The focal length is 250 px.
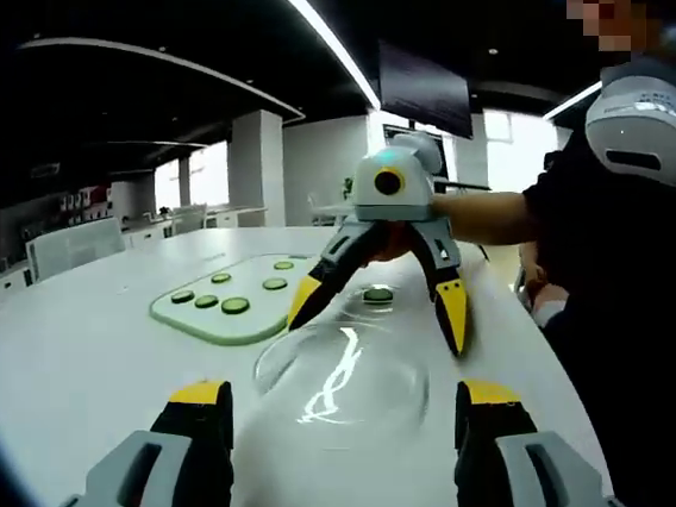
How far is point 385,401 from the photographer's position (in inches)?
5.15

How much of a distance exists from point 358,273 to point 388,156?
21.1 cm

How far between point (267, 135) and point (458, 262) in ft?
15.532

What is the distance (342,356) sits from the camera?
18.1 cm

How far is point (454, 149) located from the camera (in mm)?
4144

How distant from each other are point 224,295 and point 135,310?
5.45 inches

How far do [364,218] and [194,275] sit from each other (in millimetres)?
319

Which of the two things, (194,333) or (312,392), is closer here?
(312,392)

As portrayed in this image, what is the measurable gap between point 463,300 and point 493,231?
0.216m

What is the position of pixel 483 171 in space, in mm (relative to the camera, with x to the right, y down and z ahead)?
(2760, -1580, 4047)

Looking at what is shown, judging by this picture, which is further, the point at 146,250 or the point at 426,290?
the point at 146,250

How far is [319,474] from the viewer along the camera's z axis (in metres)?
0.083

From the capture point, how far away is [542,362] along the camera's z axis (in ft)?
0.436

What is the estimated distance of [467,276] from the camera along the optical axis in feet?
1.117

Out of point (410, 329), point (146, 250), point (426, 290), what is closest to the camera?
point (410, 329)

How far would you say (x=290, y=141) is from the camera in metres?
5.032

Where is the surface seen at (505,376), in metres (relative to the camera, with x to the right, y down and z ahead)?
(0.117, 0.085, 0.132)

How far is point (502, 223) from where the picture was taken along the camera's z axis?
31.8 centimetres

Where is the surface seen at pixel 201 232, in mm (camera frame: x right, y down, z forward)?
(-633, -101, 1048)

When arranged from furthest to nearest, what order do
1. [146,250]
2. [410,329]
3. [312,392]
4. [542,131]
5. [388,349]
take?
[542,131] → [146,250] → [410,329] → [388,349] → [312,392]

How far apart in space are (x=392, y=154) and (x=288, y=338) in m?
0.184

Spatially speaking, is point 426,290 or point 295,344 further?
point 426,290

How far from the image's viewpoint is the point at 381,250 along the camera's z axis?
258 mm
